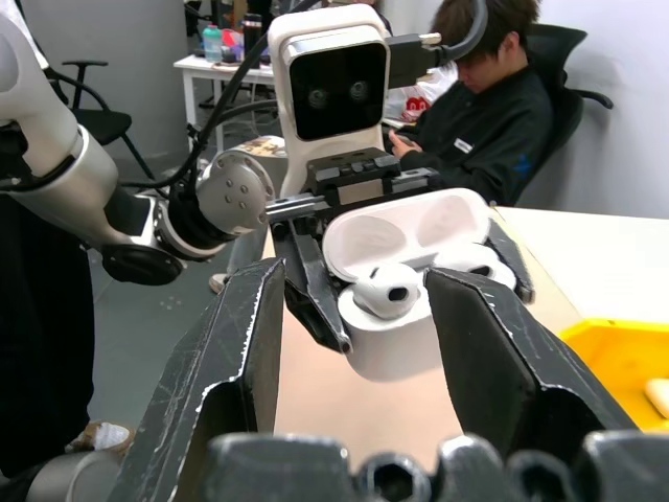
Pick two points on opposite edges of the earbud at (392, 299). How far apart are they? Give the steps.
Actual span ≈ 1.6 cm
Opposite edges: (375, 270), (402, 315)
Span in the image = √((402 - 375)² + (315 - 270)²) = 52 px
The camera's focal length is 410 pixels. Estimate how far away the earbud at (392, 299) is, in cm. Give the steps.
Depth = focal length × actual span / span in the image = 410 × 1.6 / 52 = 12.6 cm
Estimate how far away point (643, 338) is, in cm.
35.1
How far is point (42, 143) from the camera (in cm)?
23.8
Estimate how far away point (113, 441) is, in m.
1.051
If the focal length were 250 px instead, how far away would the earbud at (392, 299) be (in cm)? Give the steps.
Depth = focal length × actual span / span in the image = 250 × 1.6 / 52 = 7.7 cm
